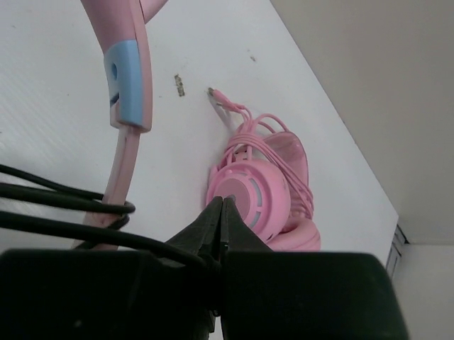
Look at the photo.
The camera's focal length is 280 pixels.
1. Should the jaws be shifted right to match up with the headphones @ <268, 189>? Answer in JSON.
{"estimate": true}
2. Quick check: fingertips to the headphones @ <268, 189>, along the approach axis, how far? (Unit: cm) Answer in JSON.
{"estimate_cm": 9.2}
